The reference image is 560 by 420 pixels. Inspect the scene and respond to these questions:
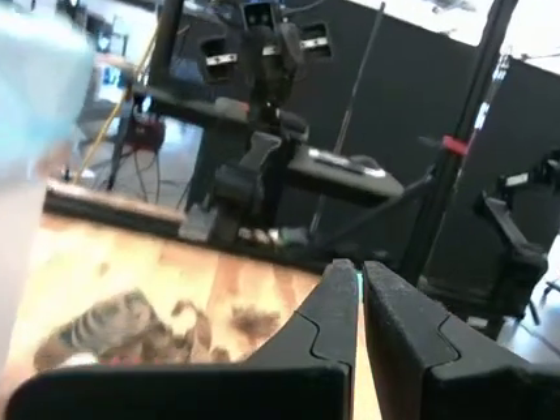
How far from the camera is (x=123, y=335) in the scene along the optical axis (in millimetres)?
411

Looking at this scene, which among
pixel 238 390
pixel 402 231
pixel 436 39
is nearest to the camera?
pixel 238 390

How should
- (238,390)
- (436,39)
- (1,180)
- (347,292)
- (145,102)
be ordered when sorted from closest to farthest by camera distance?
(238,390)
(347,292)
(1,180)
(145,102)
(436,39)

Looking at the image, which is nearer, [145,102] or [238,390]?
[238,390]

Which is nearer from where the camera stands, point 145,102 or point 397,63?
point 145,102

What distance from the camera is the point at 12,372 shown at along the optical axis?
1.294ft

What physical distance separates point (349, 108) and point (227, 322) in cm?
213.0

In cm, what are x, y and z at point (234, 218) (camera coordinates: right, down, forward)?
(-7.9, 1.5, 77.5)

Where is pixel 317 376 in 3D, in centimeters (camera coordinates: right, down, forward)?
(0.3, 1.4, 3.5)

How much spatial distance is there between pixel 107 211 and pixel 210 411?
82.3cm

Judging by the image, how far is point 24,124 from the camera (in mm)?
255

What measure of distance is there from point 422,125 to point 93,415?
2653 mm

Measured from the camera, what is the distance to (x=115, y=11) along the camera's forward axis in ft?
12.857

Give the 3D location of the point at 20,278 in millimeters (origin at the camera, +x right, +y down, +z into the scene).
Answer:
(-201, 54, 351)

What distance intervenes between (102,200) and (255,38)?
1.641 ft

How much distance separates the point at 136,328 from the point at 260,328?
185mm

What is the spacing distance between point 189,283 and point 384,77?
7.145 feet

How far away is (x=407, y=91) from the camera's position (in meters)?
2.471

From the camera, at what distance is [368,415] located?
0.448 m

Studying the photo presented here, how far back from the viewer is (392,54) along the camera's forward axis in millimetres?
2461

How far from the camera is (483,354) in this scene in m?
0.059

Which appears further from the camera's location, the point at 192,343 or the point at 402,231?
the point at 402,231

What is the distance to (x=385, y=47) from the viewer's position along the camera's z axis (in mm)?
2461
